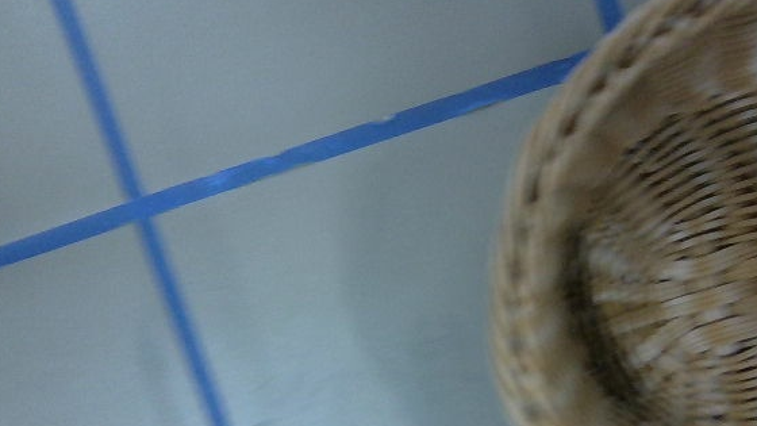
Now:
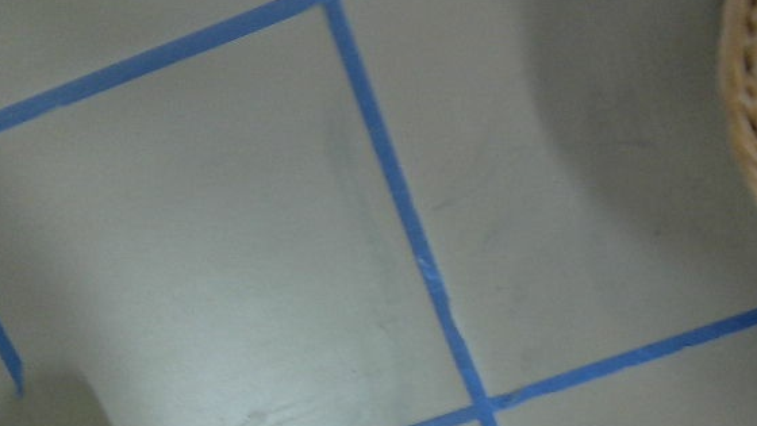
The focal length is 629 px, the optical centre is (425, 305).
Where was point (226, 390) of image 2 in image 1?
out of view
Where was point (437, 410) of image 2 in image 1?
out of view
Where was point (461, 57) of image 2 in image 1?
[278, 278]
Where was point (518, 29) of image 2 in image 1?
[337, 253]
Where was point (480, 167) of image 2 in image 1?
[299, 388]
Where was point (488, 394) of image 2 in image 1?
out of view
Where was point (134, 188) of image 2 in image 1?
out of view
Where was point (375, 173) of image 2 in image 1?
[190, 388]
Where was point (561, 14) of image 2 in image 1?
[382, 241]
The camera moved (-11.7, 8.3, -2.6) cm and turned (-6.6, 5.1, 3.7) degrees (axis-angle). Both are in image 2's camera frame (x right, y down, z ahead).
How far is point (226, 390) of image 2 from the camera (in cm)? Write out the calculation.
In image 1: out of view, so can't triangulate
Depth by eye: about 36.3 cm
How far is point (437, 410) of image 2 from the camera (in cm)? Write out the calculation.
In image 1: out of view, so can't triangulate
Depth by eye: about 36.8 cm
